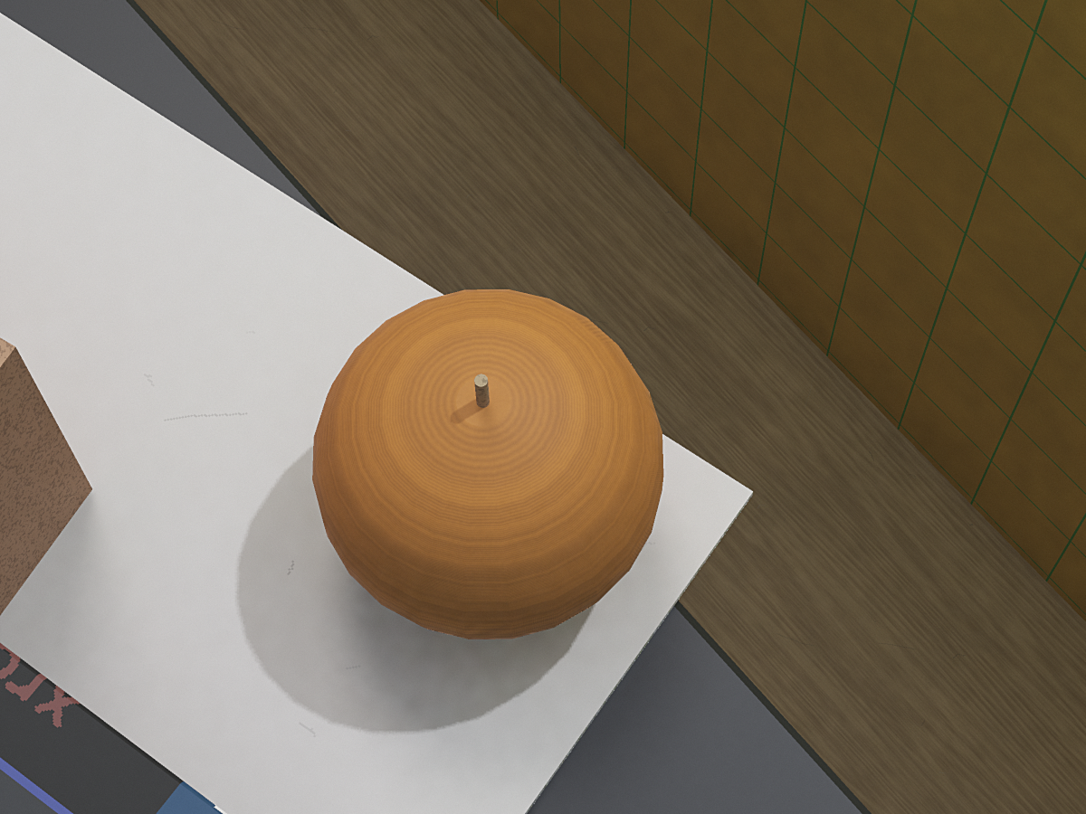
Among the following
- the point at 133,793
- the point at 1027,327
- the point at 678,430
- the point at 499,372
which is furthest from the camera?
the point at 678,430

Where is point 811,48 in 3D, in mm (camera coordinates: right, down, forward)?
(119, -160, 1036)

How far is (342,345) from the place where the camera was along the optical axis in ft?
1.68

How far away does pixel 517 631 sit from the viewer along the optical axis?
0.46 m

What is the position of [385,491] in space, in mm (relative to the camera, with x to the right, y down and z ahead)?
(-30, 16, 438)

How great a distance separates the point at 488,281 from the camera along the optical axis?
127.8 cm

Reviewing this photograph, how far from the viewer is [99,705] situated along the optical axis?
48.2 centimetres

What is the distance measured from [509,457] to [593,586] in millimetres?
34

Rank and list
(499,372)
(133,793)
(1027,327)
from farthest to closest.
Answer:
(1027,327) → (499,372) → (133,793)

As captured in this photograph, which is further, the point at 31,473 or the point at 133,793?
the point at 31,473

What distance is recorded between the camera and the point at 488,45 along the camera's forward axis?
1.33 metres

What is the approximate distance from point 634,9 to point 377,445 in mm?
764

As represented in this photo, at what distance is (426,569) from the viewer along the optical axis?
1.442 feet

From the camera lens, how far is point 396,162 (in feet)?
4.29

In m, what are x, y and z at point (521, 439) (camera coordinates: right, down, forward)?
(-0.004, 0.006, 0.435)

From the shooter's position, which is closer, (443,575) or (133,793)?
(133,793)

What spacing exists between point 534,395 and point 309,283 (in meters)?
0.10

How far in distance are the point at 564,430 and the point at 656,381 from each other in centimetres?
81.9

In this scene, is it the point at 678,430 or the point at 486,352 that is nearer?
the point at 486,352

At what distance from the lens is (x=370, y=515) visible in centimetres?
44.1

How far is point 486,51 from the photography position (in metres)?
1.33

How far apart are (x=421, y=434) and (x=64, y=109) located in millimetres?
152

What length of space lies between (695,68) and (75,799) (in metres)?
0.80
